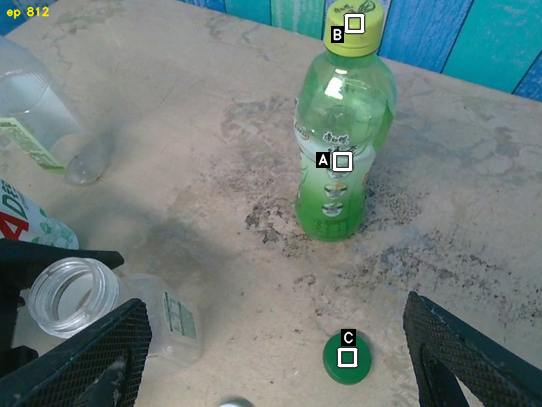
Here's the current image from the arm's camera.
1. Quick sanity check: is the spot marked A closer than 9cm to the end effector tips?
No
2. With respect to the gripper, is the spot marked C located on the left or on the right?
Confirmed: right.
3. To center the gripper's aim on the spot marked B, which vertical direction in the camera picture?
Go up to aim at the spot marked B.
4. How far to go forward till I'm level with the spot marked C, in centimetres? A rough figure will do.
That'd be 12cm.
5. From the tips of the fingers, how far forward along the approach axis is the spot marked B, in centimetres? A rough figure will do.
Still 11cm.
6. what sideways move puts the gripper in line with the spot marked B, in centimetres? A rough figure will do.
About 4cm to the right, I think.
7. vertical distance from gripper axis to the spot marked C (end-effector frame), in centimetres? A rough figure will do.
17cm down relative to the gripper axis.
